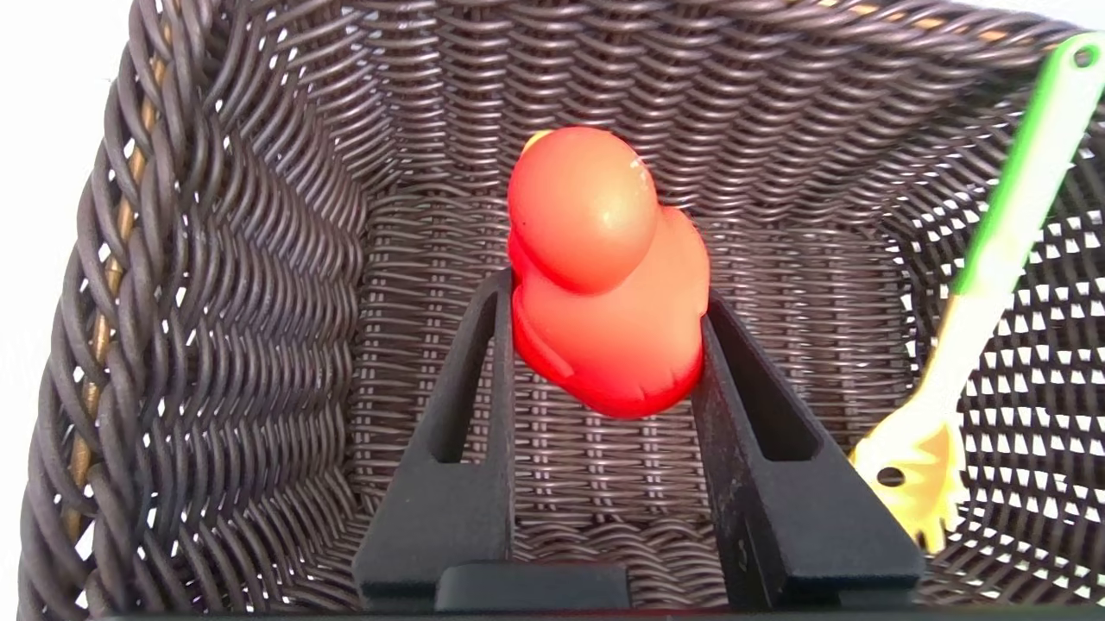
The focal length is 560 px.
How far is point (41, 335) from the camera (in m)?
0.199
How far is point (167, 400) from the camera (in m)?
0.119
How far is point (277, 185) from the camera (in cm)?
16.0
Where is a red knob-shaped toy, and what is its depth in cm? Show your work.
Pixel: (603, 258)
Opposite edges: (606, 131), (611, 416)
Span in the image = √((611 - 606)² + (416 - 131)²) = 285 px
True span ≈ 5.2 cm
Depth = focal length · true span / span in the image = 560 · 5.2 / 285 = 10.2 cm
